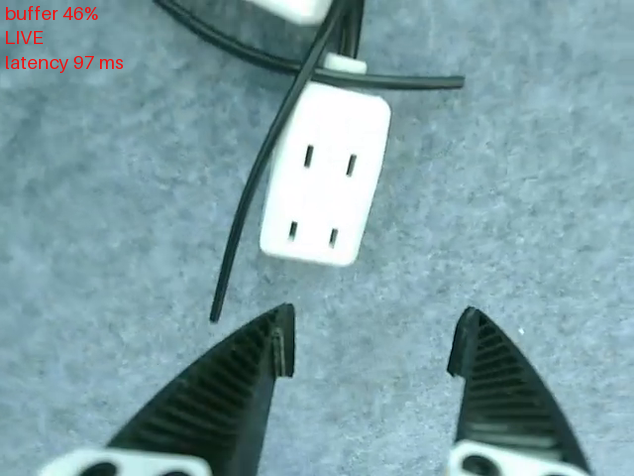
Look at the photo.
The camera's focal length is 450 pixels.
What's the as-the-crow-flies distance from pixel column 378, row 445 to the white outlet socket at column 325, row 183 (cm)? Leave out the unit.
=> 14.0
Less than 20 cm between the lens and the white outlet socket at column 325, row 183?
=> yep
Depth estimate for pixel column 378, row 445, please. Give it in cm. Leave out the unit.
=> 20.8
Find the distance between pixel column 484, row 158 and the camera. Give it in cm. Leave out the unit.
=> 14.5
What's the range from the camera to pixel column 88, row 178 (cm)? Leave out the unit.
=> 14.9
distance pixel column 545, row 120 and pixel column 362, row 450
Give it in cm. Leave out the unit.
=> 16.1
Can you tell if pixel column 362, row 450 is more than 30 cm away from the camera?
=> nope
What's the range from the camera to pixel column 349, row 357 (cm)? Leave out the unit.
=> 18.4
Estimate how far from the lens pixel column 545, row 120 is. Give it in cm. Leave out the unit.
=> 13.9
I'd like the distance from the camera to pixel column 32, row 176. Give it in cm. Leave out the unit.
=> 14.9
